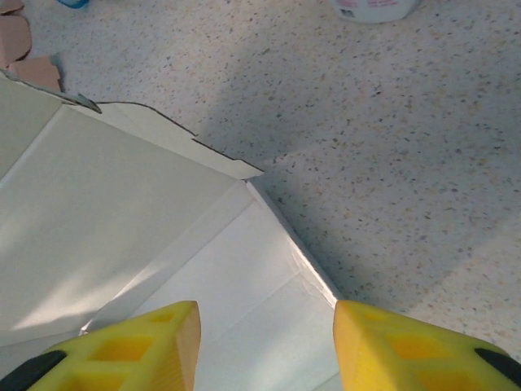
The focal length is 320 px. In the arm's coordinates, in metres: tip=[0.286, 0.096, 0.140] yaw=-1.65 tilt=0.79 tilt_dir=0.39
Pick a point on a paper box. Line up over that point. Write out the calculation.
Paper box: at (127, 219)
Where the gripper would land: (347, 291)
Offset right in the image: about -0.124 m
Offset up in the image: about 0.046 m
Image right, in the arm's axes = (cos(yaw), sin(yaw)) = (cos(-1.65), sin(-1.65)) = (-0.079, -0.997)
Image up, in the arm's axes = (-sin(yaw), cos(yaw)) = (0.997, -0.079)
Move = offset right * image right + offset up * image up = -0.124 * (-0.079, -0.997) + 0.046 * (0.997, -0.079) = (0.056, 0.120) m
New position = tip + move = (0.286, 0.096) + (0.056, 0.120) = (0.342, 0.216) m
Length of the move = sqrt(0.056^2 + 0.120^2) = 0.132 m
Lined up before moving (within 0.02 m)? 0.132 >= 0.02, so no
